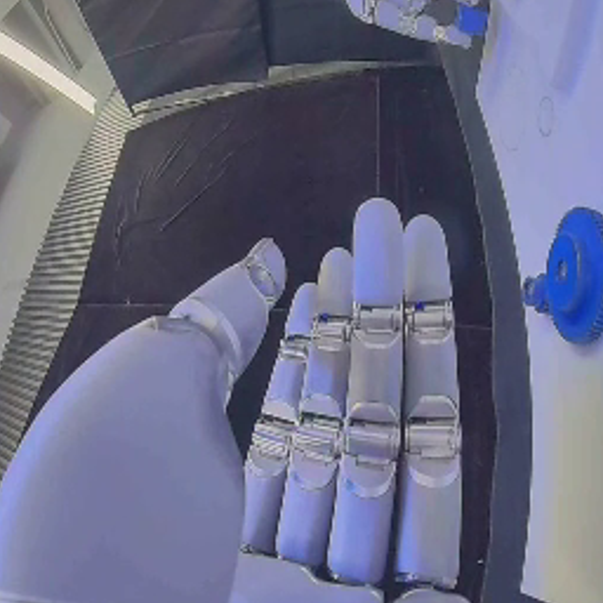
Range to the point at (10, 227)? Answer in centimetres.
133.6

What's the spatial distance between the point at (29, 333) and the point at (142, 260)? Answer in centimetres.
64.3

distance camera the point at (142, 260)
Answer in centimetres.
97.2

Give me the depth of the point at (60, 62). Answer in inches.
74.9

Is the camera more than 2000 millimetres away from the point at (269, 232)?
nope

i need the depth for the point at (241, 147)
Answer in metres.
1.053

